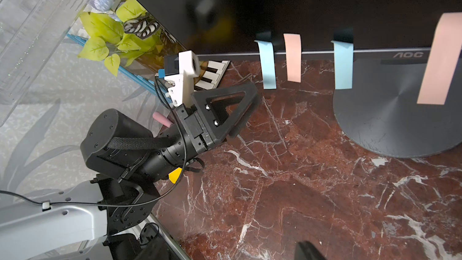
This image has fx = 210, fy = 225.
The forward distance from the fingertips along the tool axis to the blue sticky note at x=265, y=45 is 23 cm.
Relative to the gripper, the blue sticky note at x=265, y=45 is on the right.
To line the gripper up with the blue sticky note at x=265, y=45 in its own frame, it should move 5 cm right and 6 cm up.
